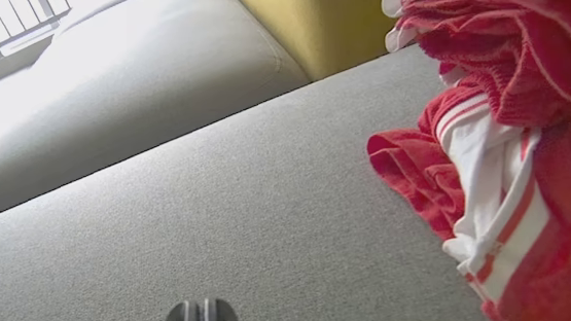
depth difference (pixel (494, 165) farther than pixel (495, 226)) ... 4.2 cm.
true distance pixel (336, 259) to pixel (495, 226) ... 7.0 cm.
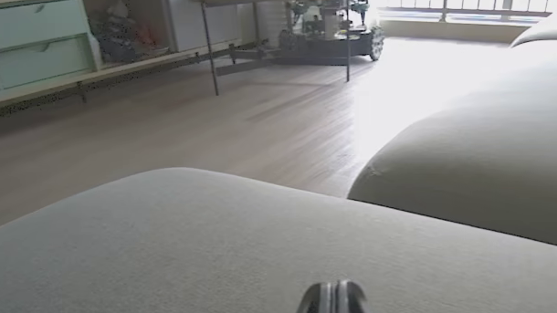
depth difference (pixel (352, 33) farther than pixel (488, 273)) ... 217.3 cm.
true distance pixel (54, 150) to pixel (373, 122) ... 116.1 cm.
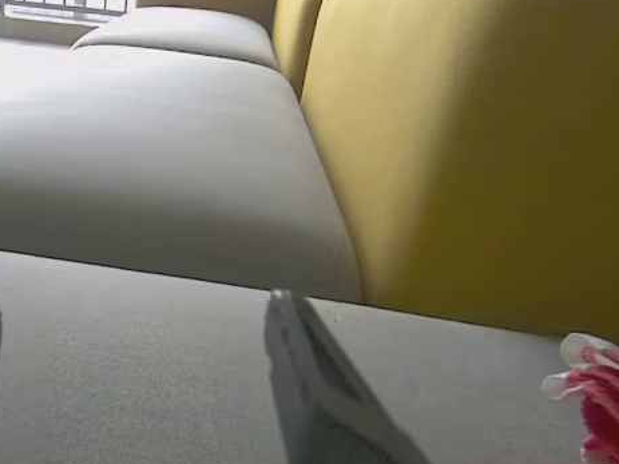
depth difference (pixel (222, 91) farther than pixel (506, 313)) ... 46.5 cm.
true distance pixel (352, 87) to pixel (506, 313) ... 41.4 cm.
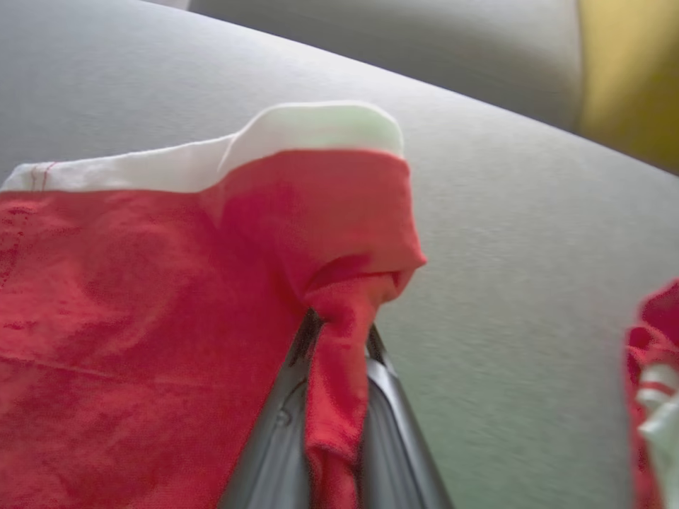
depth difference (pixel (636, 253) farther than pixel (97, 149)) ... 3.8 cm.
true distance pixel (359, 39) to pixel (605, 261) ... 37.3 cm.
